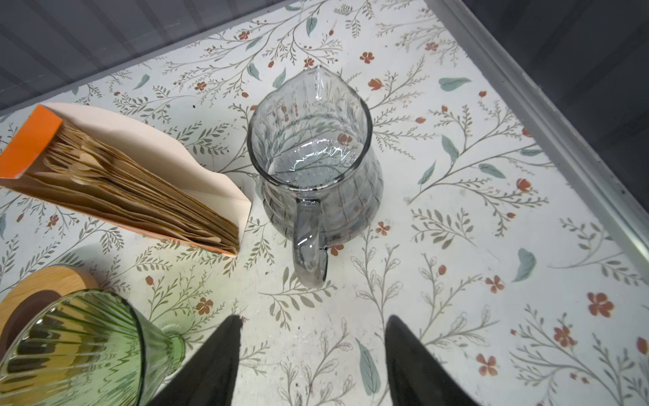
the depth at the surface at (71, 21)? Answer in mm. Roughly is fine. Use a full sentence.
In camera coordinates, the surface at (71, 21) has a depth of 304 millimeters.
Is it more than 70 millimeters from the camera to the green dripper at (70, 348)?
yes
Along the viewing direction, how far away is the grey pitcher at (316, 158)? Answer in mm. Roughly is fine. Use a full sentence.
In this image, the depth of the grey pitcher at (316, 158) is roughly 238 millimeters.
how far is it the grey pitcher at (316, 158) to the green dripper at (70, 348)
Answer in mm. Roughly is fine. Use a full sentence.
Measured point to point, the grey pitcher at (316, 158) and the green dripper at (70, 348) are 232 millimeters apart.
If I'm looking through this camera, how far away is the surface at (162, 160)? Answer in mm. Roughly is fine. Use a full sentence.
In camera coordinates, the surface at (162, 160) has a depth of 184 millimeters.
